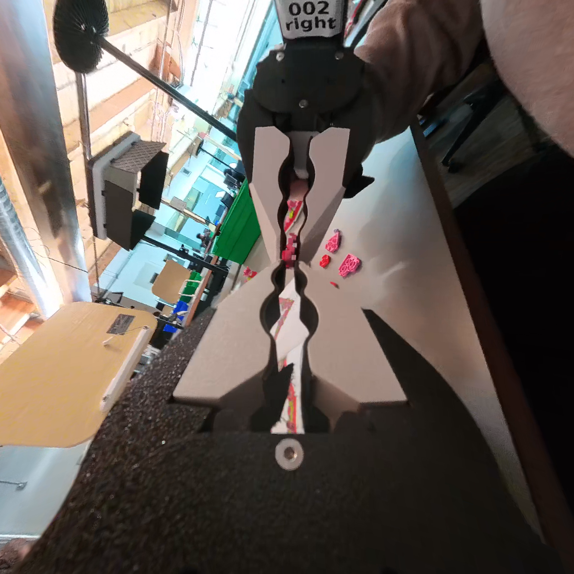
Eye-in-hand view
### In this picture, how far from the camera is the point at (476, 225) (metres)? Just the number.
0.265

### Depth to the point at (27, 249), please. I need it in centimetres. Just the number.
290.9

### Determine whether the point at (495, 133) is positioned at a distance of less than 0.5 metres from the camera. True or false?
False

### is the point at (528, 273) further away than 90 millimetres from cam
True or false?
True

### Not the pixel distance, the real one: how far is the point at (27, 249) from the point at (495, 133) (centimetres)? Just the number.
447.7

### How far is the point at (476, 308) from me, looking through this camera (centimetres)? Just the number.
13.3

